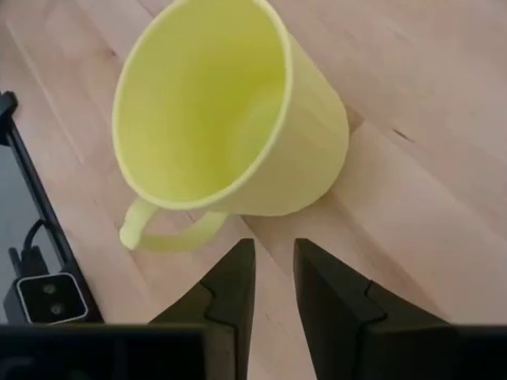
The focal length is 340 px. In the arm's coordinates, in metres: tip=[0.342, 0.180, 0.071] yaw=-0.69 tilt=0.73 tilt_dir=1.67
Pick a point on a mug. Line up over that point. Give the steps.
Mug: at (231, 122)
Where the gripper would land: (350, 246)
Error right in the picture ≈ -0.056 m
Error up in the picture ≈ 0.068 m
Picture right, in the arm's axes = (cos(yaw), sin(yaw)) = (cos(-0.69), sin(-0.69)) = (0.771, -0.637)
Picture up, in the arm's axes = (-sin(yaw), cos(yaw)) = (0.637, 0.771)
Move = error right × picture right + error up × picture up = -0.056 × (0.771, -0.637) + 0.068 × (0.637, 0.771) = (0.000, 0.088) m
New position = tip + move = (0.342, 0.180) + (0.000, 0.088) = (0.342, 0.268) m
Length of the move = √(0.000² + 0.088²) = 0.088 m
Lined up to begin with (within 0.02 m)? 0.088 ≥ 0.02, so no
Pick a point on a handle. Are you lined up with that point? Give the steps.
Handle: at (134, 241)
Where the gripper would land: (350, 246)
Error right in the picture ≈ -0.074 m
Error up in the picture ≈ 0.001 m
Picture right, in the arm's axes = (cos(yaw), sin(yaw)) = (cos(-0.69), sin(-0.69)) = (0.771, -0.637)
Picture up, in the arm's axes = (-sin(yaw), cos(yaw)) = (0.637, 0.771)
Move = error right × picture right + error up × picture up = -0.074 × (0.771, -0.637) + 0.001 × (0.637, 0.771) = (-0.056, 0.048) m
New position = tip + move = (0.342, 0.180) + (-0.056, 0.048) = (0.286, 0.228) m
Length of the move = √((-0.056)² + 0.048²) = 0.074 m
Lined up (within 0.02 m)? 0.074 ≥ 0.02, so no
